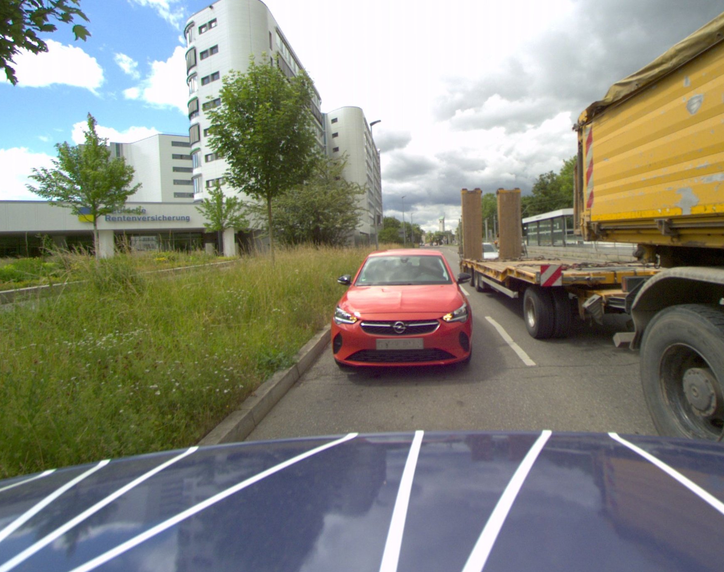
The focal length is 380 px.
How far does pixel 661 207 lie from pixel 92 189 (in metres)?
19.8

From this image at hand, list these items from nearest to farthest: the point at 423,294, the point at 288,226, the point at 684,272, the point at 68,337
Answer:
the point at 684,272
the point at 423,294
the point at 68,337
the point at 288,226

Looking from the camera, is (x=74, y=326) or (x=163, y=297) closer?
(x=74, y=326)

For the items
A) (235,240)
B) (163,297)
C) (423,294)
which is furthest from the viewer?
(235,240)

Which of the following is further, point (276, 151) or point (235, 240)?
point (235, 240)

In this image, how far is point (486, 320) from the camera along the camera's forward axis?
7.62 metres

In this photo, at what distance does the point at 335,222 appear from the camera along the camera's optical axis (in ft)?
64.7

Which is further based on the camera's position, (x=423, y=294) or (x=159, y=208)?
(x=159, y=208)

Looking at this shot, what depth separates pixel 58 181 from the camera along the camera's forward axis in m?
17.0

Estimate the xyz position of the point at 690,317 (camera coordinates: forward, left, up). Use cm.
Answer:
(246, -241, -25)

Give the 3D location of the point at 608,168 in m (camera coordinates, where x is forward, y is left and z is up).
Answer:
(2.68, -1.99, 0.93)

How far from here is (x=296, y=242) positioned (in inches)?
875

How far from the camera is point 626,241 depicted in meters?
2.52

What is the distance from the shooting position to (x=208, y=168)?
50.0 m

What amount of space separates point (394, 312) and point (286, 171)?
334 inches

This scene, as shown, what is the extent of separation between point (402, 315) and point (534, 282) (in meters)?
2.13

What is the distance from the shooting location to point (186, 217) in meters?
38.4

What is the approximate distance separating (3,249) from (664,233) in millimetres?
69263

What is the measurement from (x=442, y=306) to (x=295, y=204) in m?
15.3

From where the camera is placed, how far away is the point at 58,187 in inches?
661

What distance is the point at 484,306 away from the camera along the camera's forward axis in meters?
9.17

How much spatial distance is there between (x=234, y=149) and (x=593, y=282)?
1016 centimetres

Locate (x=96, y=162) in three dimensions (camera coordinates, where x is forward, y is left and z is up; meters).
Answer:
(17.38, 10.97, 5.32)
